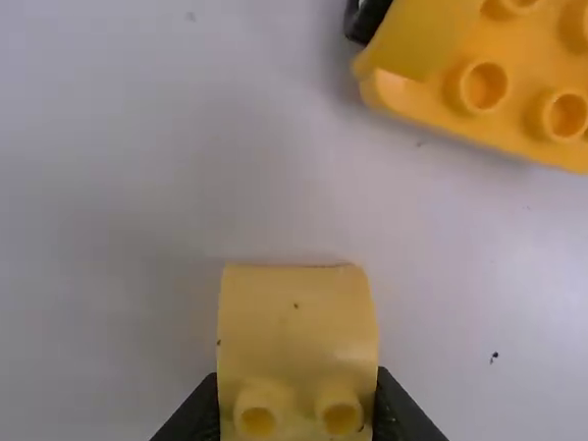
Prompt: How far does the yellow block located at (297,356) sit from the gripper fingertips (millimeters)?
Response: 27

